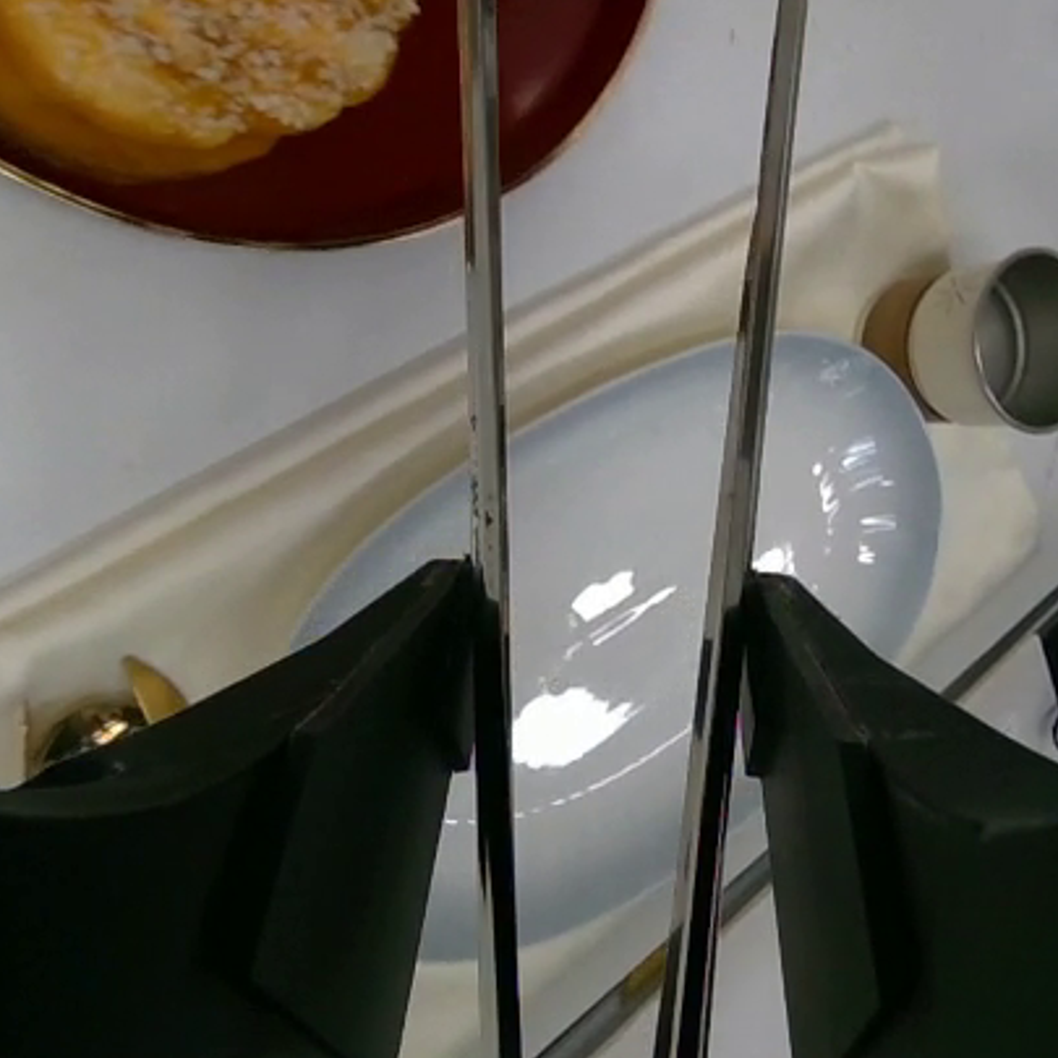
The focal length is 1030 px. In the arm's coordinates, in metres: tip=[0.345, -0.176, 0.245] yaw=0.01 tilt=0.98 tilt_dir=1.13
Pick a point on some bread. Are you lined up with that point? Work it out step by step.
Bread: at (155, 9)
Where the gripper would land if it went straight down: (262, 502)
Gap right in the picture ~ -0.042 m
Gap up in the picture ~ 0.121 m
Picture right, in the arm's axes = (cos(yaw), sin(yaw)) = (cos(0.01), sin(0.01)) = (1.000, 0.010)
Picture up, in the arm's axes = (-sin(yaw), cos(yaw)) = (-0.010, 1.000)
Move = gap right * picture right + gap up * picture up = -0.042 * (1.000, 0.010) + 0.121 * (-0.010, 1.000) = (-0.043, 0.121) m
Goal = tip + move = (0.345, -0.176) + (-0.043, 0.121) = (0.302, -0.055) m
Distance to move = sqrt((-0.043)**2 + 0.121**2) = 0.128 m
Lined up (within 0.02 m)? 0.128 >= 0.02, so no
